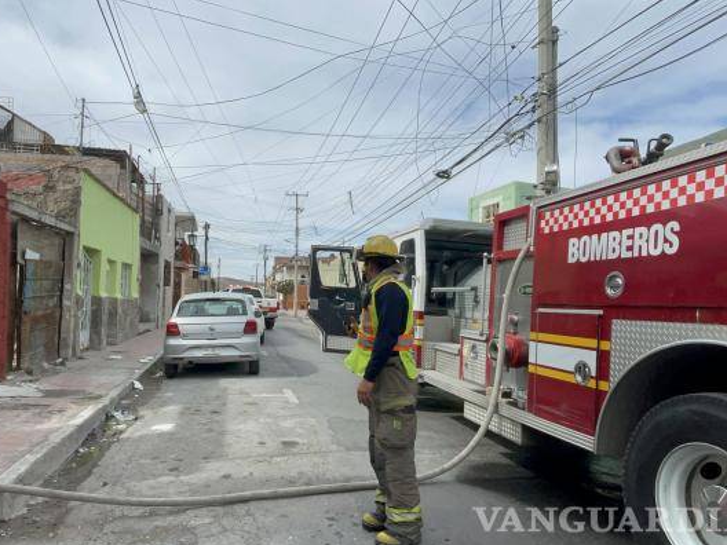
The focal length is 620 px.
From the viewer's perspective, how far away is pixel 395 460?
3658 millimetres

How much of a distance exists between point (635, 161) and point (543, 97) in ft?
21.7

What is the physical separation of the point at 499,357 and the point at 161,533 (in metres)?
2.65

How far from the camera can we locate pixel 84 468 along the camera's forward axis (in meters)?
5.28

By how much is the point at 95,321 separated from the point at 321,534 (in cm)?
1176

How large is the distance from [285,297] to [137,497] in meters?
64.2

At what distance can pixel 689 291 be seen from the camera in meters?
3.24

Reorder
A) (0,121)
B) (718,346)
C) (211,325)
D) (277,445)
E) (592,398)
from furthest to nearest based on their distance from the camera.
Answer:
1. (0,121)
2. (211,325)
3. (277,445)
4. (592,398)
5. (718,346)

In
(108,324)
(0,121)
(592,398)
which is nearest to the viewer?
(592,398)

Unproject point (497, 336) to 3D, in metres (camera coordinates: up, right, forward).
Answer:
(-0.52, 1.06, 5.09)

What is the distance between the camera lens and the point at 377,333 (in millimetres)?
3704

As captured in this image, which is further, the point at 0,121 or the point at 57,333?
the point at 0,121

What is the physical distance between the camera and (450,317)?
754cm

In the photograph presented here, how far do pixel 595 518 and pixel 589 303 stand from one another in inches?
59.8

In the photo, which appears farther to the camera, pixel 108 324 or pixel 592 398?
pixel 108 324

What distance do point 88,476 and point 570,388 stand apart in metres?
3.88

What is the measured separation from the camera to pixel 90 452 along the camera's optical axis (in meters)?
5.87

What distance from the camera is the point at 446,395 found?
29.6ft

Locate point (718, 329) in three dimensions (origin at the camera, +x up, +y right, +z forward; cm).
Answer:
(-27, 163, 305)

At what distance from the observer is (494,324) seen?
207 inches

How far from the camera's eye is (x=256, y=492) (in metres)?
4.29

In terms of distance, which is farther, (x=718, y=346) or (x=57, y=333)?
(x=57, y=333)

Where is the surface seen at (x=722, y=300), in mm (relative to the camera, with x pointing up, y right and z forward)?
(-133, 1651, 3066)
